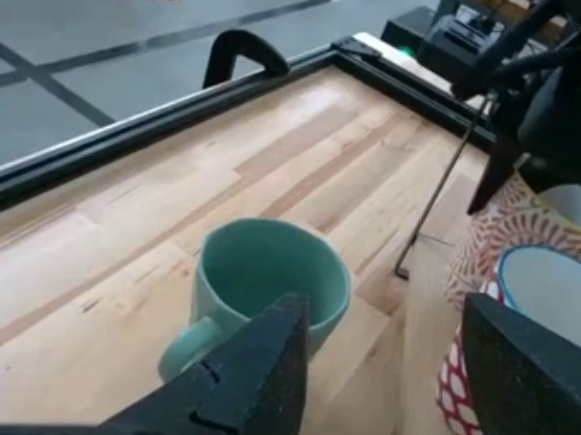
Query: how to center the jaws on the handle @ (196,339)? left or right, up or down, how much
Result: 3.4 inches to the left / 3.8 inches down
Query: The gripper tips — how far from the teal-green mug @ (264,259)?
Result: approx. 10.0 inches
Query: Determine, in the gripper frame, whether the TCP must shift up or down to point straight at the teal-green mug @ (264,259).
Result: down
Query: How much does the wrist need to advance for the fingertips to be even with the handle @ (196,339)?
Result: approx. 5.8 inches
